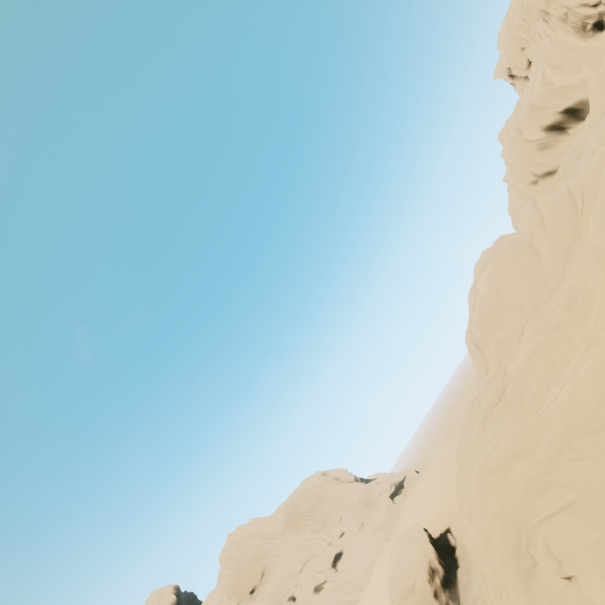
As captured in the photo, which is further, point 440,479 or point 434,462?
point 434,462

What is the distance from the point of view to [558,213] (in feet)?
49.9

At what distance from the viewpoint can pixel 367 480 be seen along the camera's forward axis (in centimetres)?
7006

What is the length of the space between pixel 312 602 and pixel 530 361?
59.1 metres

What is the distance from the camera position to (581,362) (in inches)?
487

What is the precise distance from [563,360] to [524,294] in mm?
4789

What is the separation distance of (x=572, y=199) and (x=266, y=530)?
77.1 metres

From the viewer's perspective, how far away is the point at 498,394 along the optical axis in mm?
16062

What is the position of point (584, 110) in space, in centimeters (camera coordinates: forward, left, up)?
(2369, -2210, 1506)

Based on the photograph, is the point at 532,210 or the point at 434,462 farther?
the point at 434,462

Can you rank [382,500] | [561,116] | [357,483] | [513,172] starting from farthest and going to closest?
[357,483], [382,500], [513,172], [561,116]

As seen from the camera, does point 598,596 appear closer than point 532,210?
Yes

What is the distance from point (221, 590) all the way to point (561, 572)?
7500 centimetres

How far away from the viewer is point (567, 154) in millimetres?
22359

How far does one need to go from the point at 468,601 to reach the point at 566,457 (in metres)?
27.5

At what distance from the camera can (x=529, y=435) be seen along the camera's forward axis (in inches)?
499

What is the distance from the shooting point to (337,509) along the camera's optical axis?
58.7 m

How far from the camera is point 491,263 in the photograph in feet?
59.6

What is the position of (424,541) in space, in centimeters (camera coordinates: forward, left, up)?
(3272, -1324, -2582)

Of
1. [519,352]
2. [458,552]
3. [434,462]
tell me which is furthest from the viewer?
[434,462]

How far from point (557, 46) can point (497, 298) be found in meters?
20.9

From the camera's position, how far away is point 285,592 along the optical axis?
5212 cm

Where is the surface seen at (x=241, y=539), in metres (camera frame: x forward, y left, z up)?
(66.62, 13.43, -52.15)
